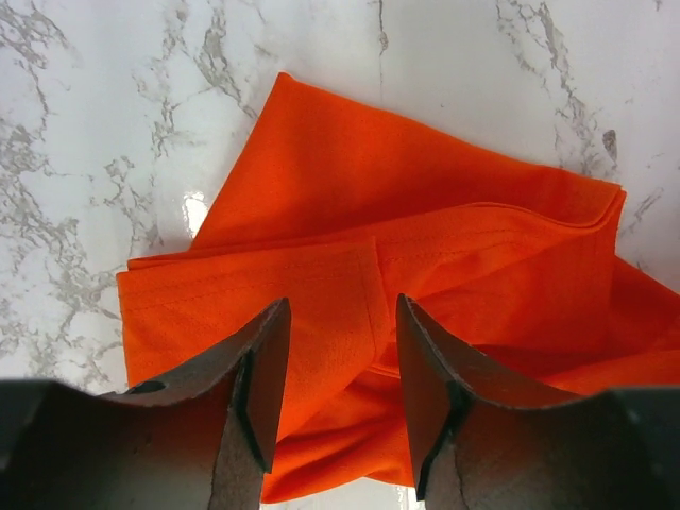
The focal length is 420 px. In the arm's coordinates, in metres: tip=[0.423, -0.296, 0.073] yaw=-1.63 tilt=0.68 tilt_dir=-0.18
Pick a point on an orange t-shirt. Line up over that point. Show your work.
Orange t-shirt: pixel (351, 206)
Going straight down, the gripper lands at: (337, 293)
Gap right in the image: about 0.008 m
Gap up in the image: about 0.033 m
Image right, in the arm's axes = (cos(yaw), sin(yaw)) = (cos(-1.63), sin(-1.63)) = (-0.059, -0.998)
Image up, in the arm's axes = (-sin(yaw), cos(yaw)) = (0.998, -0.059)
Move = gap right * image right + gap up * image up = 0.008 * (-0.059, -0.998) + 0.033 * (0.998, -0.059) = (0.032, -0.010) m
Goal = tip + move = (0.423, -0.296) + (0.032, -0.010) = (0.455, -0.306) m
Distance to move = sqrt(0.032^2 + (-0.010)^2) = 0.034 m
Lined up before moving (within 0.02 m)? 0.034 >= 0.02, so no
